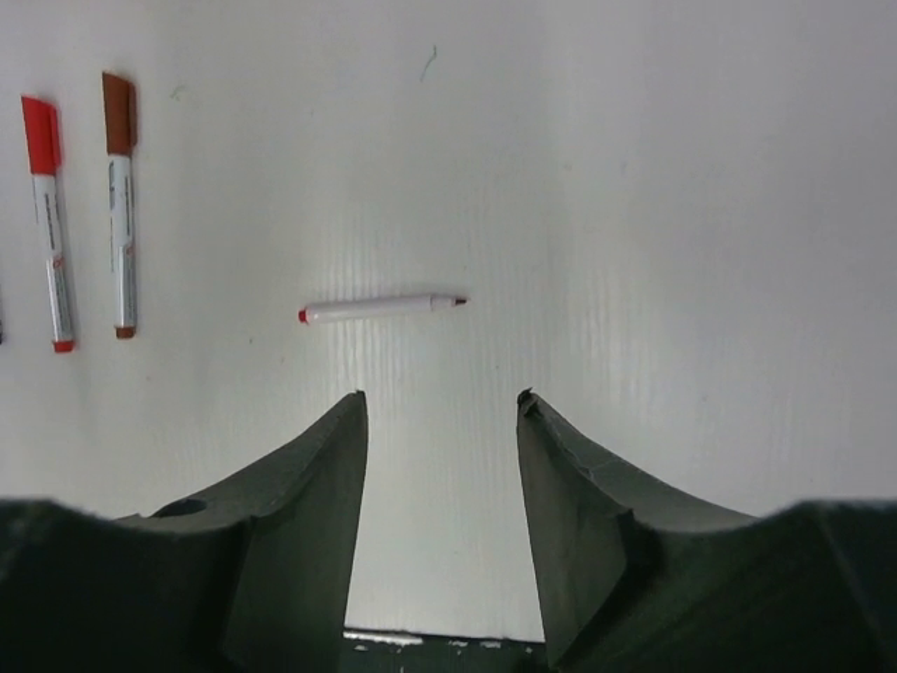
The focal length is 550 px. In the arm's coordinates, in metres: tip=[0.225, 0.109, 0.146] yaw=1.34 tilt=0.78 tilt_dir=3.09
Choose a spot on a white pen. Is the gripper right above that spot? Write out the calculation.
White pen: pixel (331, 311)
Spot straight below the gripper: (486, 338)
Error right in the picture ≈ -0.081 m
Error up in the picture ≈ 0.013 m
Picture right, in the arm's axes = (cos(yaw), sin(yaw)) = (cos(1.34), sin(1.34)) = (0.229, 0.973)
Picture up, in the arm's axes = (-sin(yaw), cos(yaw)) = (-0.973, 0.229)
Move = error right × picture right + error up × picture up = -0.081 × (0.229, 0.973) + 0.013 × (-0.973, 0.229) = (-0.031, -0.076) m
New position = tip + move = (0.225, 0.109) + (-0.031, -0.076) = (0.194, 0.033) m
Length of the move = √((-0.031)² + (-0.076)²) = 0.082 m
Lined up (within 0.02 m)? 0.082 ≥ 0.02, so no
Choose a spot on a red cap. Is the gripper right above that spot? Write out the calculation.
Red cap: pixel (42, 122)
Spot straight below the gripper: (486, 338)
Error right in the picture ≈ -0.241 m
Error up in the picture ≈ 0.114 m
Picture right, in the arm's axes = (cos(yaw), sin(yaw)) = (cos(1.34), sin(1.34)) = (0.229, 0.973)
Picture up, in the arm's axes = (-sin(yaw), cos(yaw)) = (-0.973, 0.229)
Move = error right × picture right + error up × picture up = -0.241 × (0.229, 0.973) + 0.114 × (-0.973, 0.229) = (-0.166, -0.208) m
New position = tip + move = (0.225, 0.109) + (-0.166, -0.208) = (0.059, -0.099) m
Length of the move = √((-0.166)² + (-0.208)²) = 0.266 m
Lined up (within 0.02 m)? 0.266 ≥ 0.02, so no
